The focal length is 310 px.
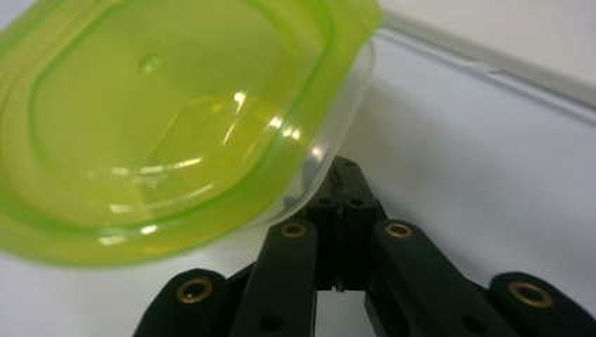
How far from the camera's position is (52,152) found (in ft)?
0.451

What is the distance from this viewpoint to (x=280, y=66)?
145 mm

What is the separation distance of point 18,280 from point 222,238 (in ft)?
0.241

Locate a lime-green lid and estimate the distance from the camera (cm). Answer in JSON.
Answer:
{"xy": [175, 118], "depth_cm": 13.7}

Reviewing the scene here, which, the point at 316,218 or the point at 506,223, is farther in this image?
the point at 506,223

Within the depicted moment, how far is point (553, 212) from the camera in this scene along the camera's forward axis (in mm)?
111

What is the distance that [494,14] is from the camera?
139 mm

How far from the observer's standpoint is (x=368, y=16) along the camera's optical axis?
0.154 metres

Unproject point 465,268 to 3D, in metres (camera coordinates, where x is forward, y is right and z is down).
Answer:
(0.105, 0.058, 0.035)

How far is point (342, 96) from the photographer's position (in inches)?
4.97

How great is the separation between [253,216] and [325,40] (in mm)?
97

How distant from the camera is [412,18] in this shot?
0.144 m

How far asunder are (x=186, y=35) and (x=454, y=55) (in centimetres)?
13.8

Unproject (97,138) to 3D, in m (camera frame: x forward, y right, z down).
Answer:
(0.140, -0.092, -0.014)

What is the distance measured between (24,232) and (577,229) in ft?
0.659

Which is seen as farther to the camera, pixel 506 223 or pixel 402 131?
pixel 402 131

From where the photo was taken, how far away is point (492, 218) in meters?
0.112

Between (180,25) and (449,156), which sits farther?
(180,25)
